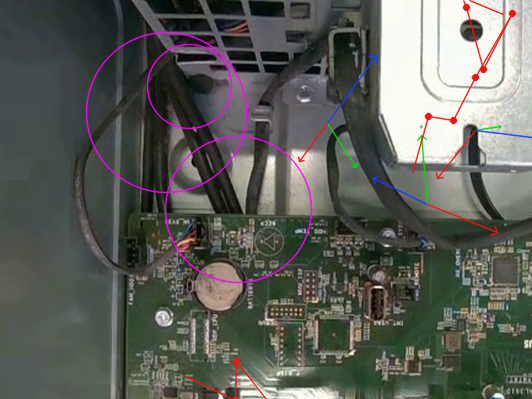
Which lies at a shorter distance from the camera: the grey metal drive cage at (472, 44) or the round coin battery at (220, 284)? The grey metal drive cage
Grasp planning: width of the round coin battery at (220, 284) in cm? ~2.2 cm
